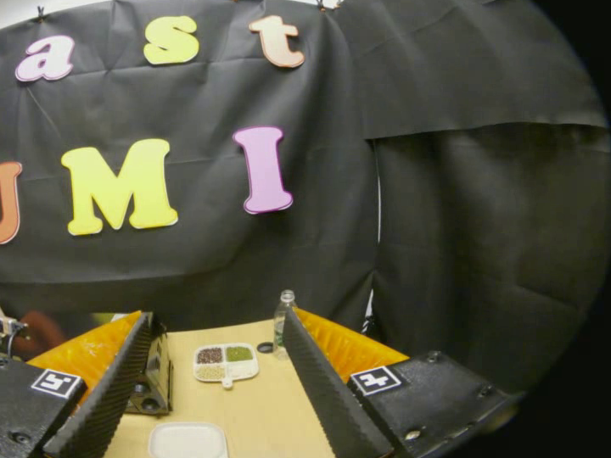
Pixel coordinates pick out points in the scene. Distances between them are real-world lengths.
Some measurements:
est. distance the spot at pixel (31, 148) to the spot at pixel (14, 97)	24.7 cm
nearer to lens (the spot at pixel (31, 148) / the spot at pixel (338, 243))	the spot at pixel (31, 148)
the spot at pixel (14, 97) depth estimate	36.1 cm
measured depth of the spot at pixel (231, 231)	79.0 cm
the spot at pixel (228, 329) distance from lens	75.5 cm
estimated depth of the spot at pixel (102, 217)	62.2 cm
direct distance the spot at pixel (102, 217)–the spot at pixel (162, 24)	82.2 cm
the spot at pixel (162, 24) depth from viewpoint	59.8 cm
